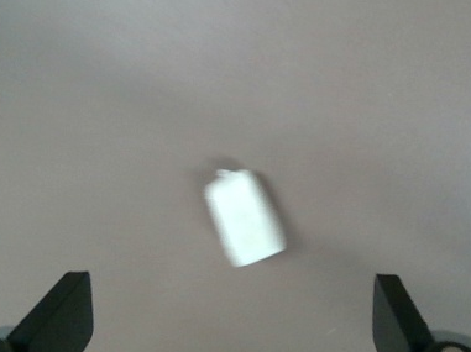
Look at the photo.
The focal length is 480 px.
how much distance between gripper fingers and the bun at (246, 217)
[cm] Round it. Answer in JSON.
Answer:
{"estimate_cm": 20}
